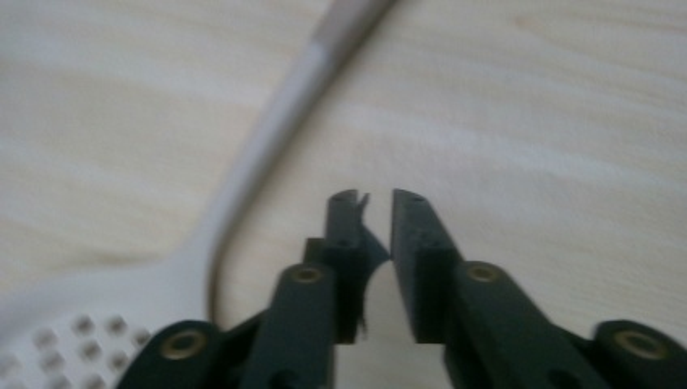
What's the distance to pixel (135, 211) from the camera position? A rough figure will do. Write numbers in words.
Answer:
Sixteen centimetres
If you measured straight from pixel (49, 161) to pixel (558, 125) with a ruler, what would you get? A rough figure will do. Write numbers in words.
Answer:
Twenty-four centimetres
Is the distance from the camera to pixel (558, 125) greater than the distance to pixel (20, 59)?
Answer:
No
